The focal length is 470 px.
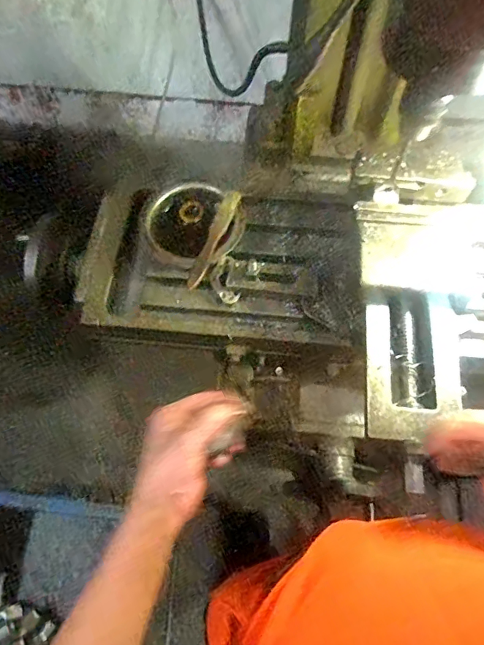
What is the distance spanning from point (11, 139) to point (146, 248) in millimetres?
1747

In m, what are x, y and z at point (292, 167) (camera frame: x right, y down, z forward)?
(0.098, -0.301, 0.910)

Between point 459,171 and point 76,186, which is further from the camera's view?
point 76,186

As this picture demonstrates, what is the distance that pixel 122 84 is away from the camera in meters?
1.677

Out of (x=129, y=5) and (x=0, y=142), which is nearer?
(x=129, y=5)

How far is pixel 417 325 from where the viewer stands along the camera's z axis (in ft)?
1.685

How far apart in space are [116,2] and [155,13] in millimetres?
125

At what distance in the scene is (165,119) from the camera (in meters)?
1.772

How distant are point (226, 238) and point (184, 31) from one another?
121.9cm

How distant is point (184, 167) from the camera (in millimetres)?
1922

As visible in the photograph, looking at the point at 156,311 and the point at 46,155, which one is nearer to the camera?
the point at 156,311

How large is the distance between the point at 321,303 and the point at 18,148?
6.417 feet

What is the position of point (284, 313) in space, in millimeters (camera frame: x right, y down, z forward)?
(55, -12, 609)

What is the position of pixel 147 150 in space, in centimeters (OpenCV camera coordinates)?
(-38.5, -69.9, 190.3)

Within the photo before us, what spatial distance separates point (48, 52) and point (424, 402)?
5.940 feet

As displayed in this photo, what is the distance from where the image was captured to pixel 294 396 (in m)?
0.745

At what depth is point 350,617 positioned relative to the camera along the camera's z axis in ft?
1.006

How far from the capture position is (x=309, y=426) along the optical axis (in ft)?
2.417

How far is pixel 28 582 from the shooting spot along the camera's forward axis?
2.163ft

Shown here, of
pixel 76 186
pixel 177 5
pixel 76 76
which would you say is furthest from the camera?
pixel 76 186

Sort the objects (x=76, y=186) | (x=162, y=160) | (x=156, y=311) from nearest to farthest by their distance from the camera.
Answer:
(x=156, y=311) < (x=162, y=160) < (x=76, y=186)

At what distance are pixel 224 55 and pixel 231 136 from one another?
0.288 meters

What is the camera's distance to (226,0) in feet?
4.572
